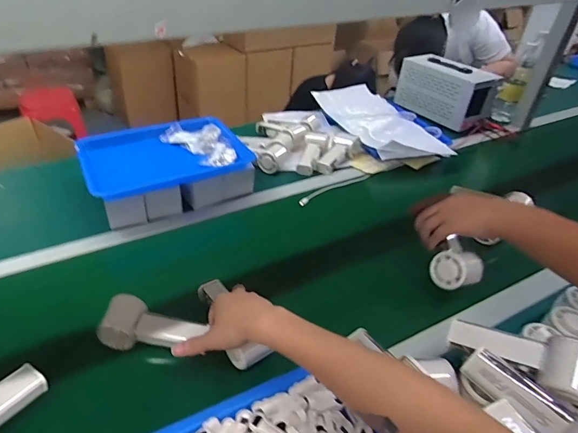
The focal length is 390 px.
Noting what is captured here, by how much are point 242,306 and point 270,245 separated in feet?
1.826

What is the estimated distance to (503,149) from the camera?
1.240 m

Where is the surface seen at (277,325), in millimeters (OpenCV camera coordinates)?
(-13, 118, 431)

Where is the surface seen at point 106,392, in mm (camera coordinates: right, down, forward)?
(-237, 229, 492)

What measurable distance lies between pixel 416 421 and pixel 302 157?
78.1cm

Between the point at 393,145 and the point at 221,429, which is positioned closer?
the point at 221,429

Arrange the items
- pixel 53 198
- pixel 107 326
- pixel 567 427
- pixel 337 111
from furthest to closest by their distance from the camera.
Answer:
1. pixel 337 111
2. pixel 53 198
3. pixel 107 326
4. pixel 567 427

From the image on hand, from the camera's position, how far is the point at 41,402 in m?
0.441

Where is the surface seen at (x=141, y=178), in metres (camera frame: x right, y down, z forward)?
(-0.295, -0.076, 0.760)

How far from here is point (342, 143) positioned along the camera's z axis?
3.442 feet

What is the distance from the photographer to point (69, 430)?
448 mm

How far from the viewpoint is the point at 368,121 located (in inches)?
46.14

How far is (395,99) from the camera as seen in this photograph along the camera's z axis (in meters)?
1.432

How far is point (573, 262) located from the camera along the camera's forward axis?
1.728 feet

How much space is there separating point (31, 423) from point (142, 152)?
56.1 centimetres

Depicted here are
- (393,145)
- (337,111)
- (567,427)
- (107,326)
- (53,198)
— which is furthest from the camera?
(337,111)

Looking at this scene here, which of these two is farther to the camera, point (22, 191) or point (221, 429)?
point (22, 191)

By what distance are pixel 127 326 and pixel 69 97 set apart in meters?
2.072

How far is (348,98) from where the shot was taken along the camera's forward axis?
1.346 m

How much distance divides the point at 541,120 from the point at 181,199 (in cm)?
123.2

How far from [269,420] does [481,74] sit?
1148 millimetres

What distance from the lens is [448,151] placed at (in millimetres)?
1111

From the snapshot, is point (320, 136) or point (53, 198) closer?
point (53, 198)
